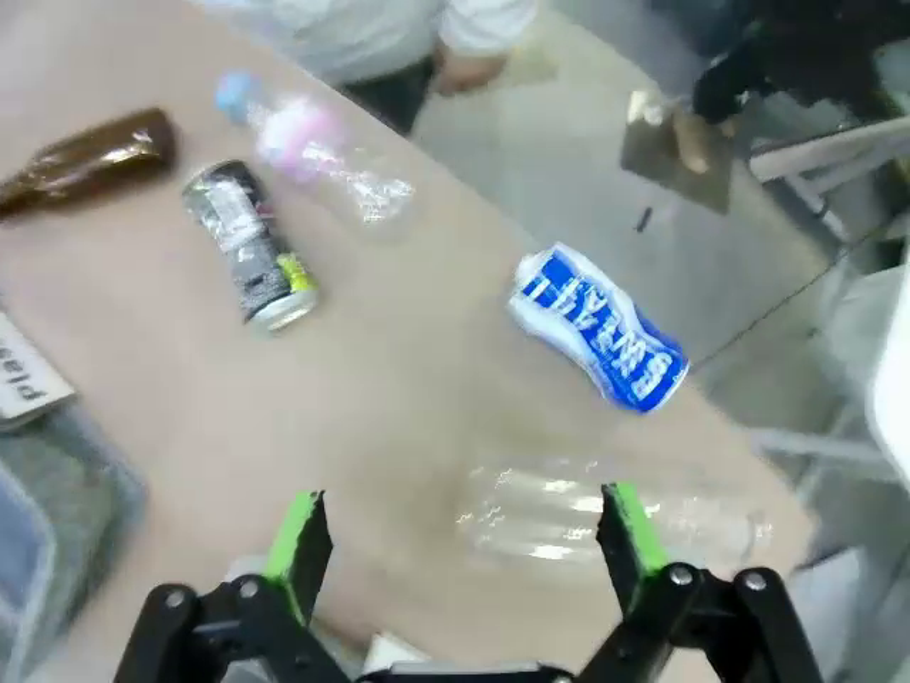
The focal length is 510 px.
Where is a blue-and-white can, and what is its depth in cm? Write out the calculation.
Position in the image: (563, 299)
Opposite edges: (520, 264), (673, 392)
Apparent span = √((673 - 520)² + (392 - 264)²) = 199 px
Actual span ≈ 13.3 cm
Depth = focal length × actual span / apparent span = 510 × 13.3 / 199 = 34.1 cm
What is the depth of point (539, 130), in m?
1.288
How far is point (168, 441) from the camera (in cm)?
32.1
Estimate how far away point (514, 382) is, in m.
0.357
